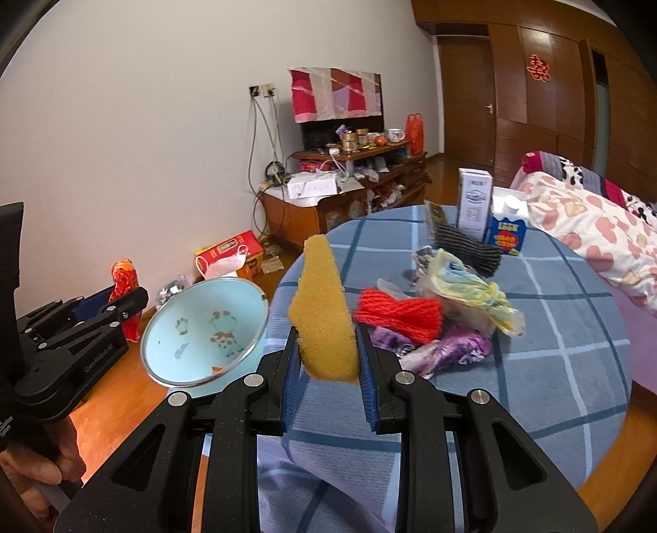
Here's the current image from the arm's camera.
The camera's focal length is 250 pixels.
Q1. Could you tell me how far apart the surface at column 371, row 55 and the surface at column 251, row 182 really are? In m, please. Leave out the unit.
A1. 1.77

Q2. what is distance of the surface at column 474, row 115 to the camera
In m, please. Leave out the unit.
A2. 2.73

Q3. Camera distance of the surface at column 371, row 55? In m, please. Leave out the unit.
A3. 1.74

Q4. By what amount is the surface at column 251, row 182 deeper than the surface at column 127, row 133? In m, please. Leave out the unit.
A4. 0.63

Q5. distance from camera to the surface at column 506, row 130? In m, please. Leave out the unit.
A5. 2.19

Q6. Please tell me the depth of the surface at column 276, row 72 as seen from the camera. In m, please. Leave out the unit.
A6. 1.23

